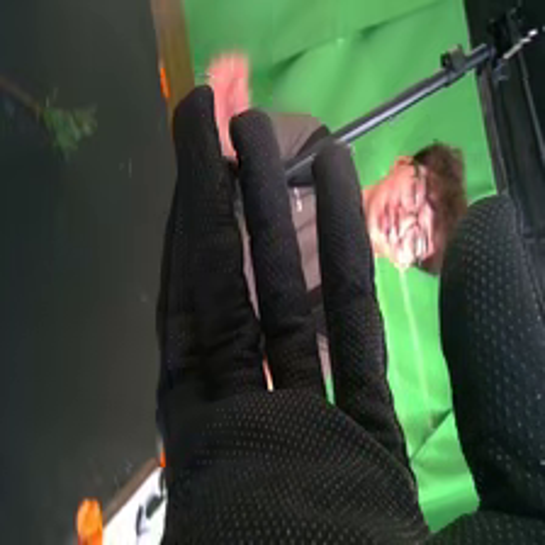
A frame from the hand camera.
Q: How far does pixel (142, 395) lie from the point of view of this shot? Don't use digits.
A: Twenty-five centimetres
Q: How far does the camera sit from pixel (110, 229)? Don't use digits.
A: Twenty-five centimetres
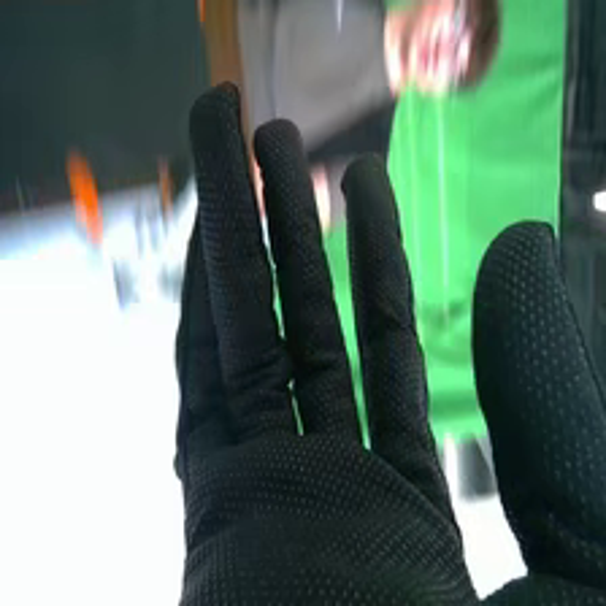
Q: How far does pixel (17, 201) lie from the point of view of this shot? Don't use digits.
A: Fifteen centimetres
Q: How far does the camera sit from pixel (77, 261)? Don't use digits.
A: Eighteen centimetres
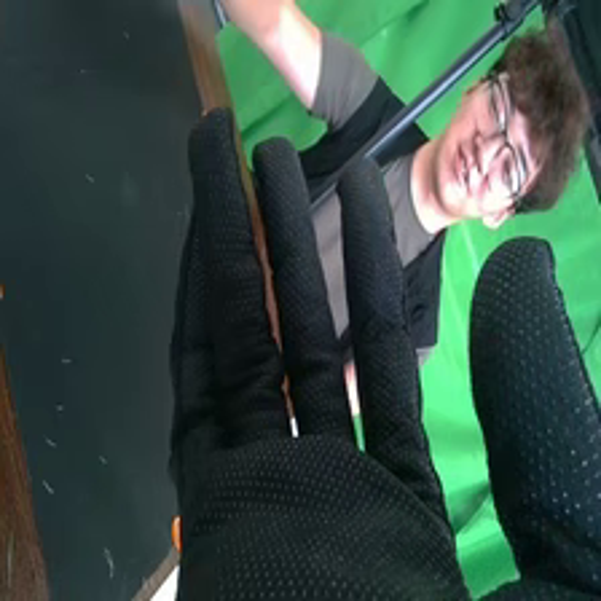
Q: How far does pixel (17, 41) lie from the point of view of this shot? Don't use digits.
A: Twenty-one centimetres
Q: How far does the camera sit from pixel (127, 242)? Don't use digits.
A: Twenty-five centimetres
